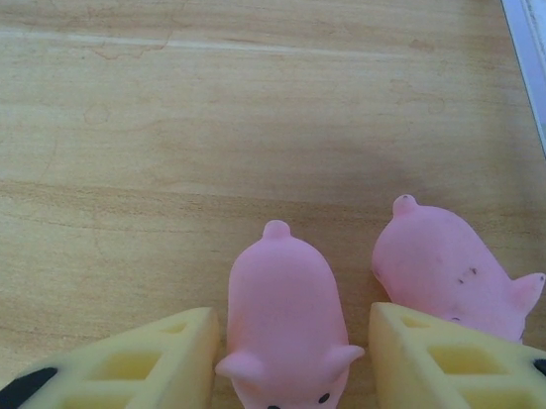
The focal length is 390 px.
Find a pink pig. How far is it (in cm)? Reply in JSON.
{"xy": [289, 357], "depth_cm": 8.4}
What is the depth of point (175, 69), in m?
0.157
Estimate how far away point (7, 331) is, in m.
0.110
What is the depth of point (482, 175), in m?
0.136
